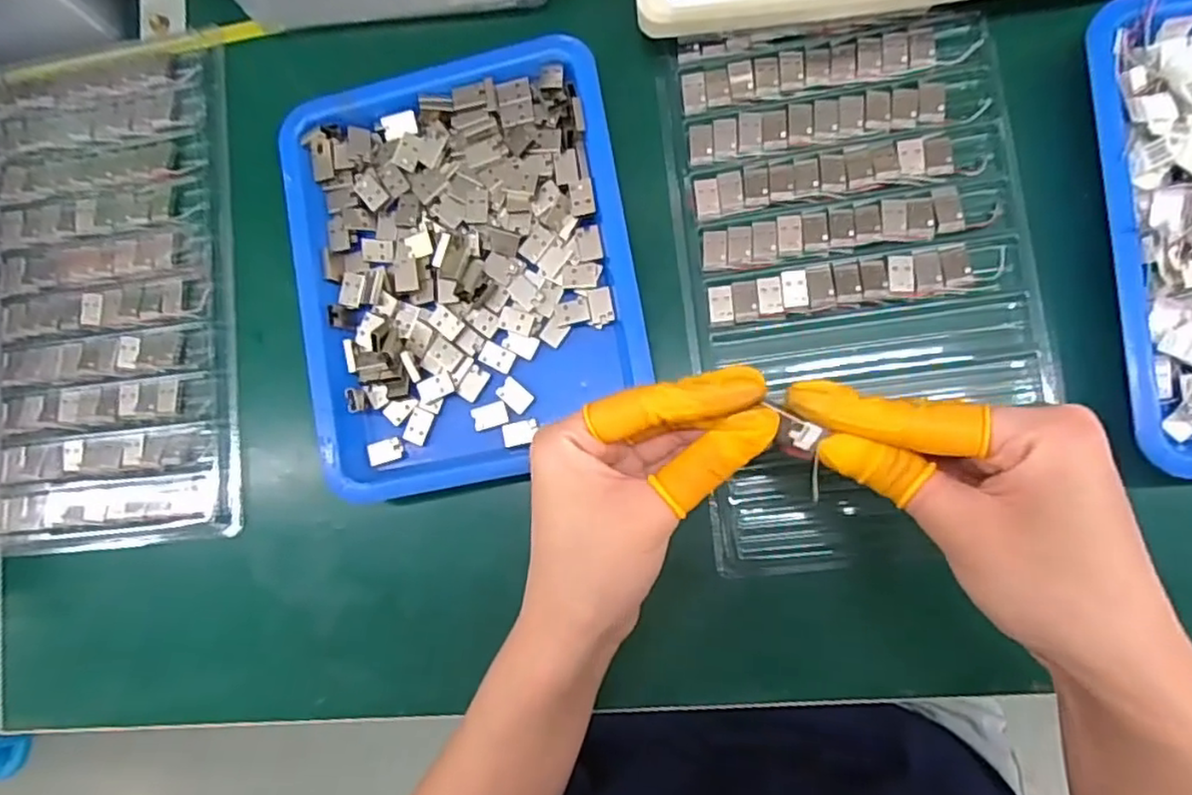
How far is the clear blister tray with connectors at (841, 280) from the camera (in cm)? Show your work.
Endpoints: (827, 28), (895, 551)
Physical size ~ 25.7 cm
Apparent size = sqrt((895 - 827)**2 + (551 - 28)**2) = 527 px
Focal length ~ 670 px
Depth = focal length * physical size / apparent size = 670 * 25.7 / 527 = 32.7 cm
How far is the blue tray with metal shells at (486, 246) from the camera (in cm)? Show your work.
Endpoints: (422, 69), (498, 479)
Physical size ~ 21.4 cm
Apparent size = sqrt((498 - 422)**2 + (479 - 69)**2) = 417 px
Depth = focal length * physical size / apparent size = 670 * 21.4 / 417 = 34.4 cm
